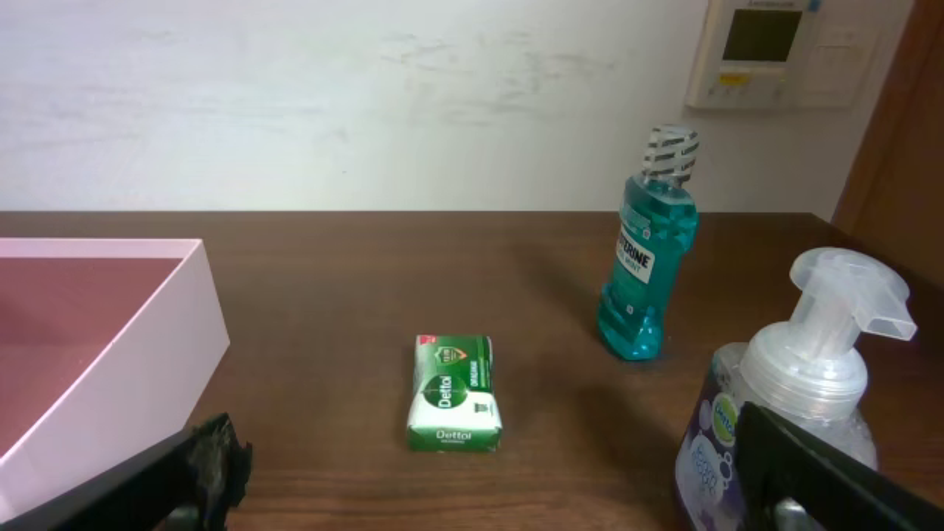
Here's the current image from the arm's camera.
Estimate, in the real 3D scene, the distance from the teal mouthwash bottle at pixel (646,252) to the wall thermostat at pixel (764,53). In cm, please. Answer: approx. 39.1 centimetres
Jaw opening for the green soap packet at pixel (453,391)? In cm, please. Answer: approx. 5.0 centimetres
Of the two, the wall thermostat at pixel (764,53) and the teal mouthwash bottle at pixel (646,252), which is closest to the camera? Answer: the teal mouthwash bottle
